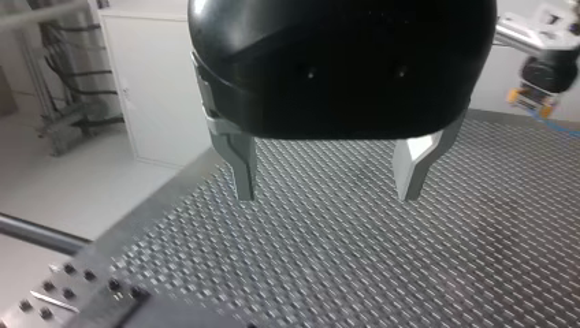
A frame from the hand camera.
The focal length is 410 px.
* **real distance pixel [532, 34] to pixel [339, 298] (cm):** 39
* **pixel [84, 252] depth (from camera) (cm):** 52
* **line length pixel [489, 153] to pixel [107, 159] (cm):** 190
* **distance from camera to pixel [107, 159] (cm):** 212
* **range to pixel [532, 34] (cm):** 50
